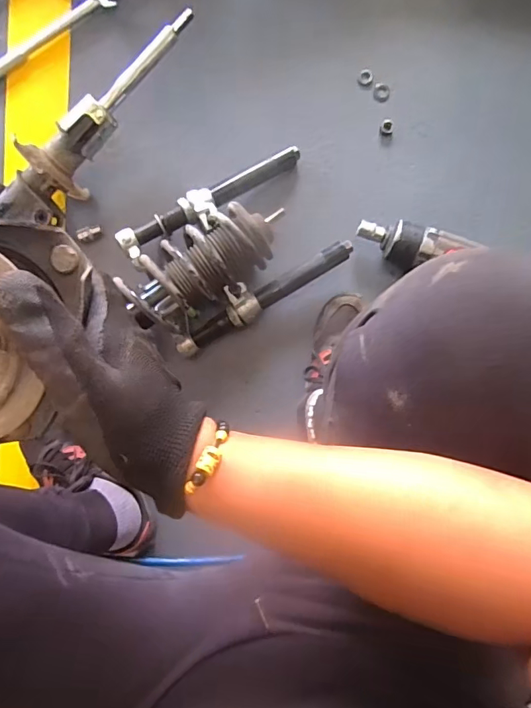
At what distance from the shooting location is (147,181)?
2.553 ft

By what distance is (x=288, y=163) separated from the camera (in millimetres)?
762

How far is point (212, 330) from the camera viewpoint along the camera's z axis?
0.745 meters

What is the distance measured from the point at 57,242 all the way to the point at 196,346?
1.625ft

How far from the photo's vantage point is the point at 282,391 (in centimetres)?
77.9

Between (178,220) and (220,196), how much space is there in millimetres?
75

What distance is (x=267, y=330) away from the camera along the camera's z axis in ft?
2.489

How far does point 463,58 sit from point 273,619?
2.856ft

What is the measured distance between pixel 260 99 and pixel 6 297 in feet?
2.383

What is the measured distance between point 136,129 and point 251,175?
0.200 m

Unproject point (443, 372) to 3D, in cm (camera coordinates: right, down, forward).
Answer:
(10.8, 1.2, 29.7)

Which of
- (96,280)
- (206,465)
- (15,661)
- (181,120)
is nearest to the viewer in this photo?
(206,465)

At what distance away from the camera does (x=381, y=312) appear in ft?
1.138

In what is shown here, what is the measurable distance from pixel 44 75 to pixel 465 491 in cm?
88.4

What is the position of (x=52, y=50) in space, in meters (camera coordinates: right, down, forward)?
(-0.353, -0.499, 0.772)

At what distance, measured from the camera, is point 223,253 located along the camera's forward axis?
0.697 m

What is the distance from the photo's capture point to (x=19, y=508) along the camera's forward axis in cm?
46.6

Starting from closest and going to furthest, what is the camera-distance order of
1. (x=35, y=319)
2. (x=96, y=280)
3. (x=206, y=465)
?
(x=35, y=319)
(x=206, y=465)
(x=96, y=280)

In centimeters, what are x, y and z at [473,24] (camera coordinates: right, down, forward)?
(33.8, -54.1, 83.0)

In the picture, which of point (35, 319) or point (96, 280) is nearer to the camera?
point (35, 319)

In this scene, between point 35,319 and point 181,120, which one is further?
point 181,120

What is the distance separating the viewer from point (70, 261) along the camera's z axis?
0.811 ft
